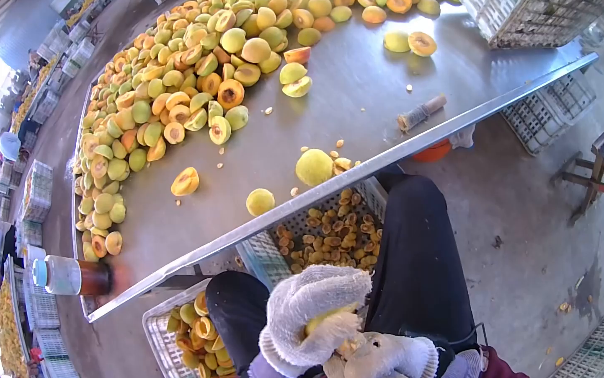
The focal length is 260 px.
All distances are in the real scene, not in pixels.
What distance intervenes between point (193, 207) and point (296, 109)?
0.994 ft

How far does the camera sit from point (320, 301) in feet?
0.584

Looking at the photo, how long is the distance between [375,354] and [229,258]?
0.798 m

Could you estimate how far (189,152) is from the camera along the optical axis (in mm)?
570

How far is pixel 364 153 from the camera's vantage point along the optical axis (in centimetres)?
44.9

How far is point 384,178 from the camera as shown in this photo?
0.549 metres

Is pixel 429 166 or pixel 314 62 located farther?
pixel 429 166

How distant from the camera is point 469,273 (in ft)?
2.175

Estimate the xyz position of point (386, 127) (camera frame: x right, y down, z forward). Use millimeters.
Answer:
(155, -117, 452)

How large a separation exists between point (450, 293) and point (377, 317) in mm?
133

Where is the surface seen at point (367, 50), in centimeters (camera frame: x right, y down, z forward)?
(14.4, -32.2, 51.9)

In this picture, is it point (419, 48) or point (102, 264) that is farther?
point (102, 264)

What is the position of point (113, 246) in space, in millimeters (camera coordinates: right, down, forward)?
(-517, 144, 547)

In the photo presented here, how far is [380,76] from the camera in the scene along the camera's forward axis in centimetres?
48.6

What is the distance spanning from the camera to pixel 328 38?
1.818 feet

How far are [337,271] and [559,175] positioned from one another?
108.4 cm

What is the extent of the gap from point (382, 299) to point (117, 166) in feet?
2.354

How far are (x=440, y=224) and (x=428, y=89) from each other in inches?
11.28

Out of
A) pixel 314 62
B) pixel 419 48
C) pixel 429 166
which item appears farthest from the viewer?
pixel 429 166

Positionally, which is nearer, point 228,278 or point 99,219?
point 228,278

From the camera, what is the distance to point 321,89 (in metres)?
0.512

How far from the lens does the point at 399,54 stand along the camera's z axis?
19.36 inches

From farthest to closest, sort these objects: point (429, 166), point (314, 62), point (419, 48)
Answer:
point (429, 166), point (314, 62), point (419, 48)
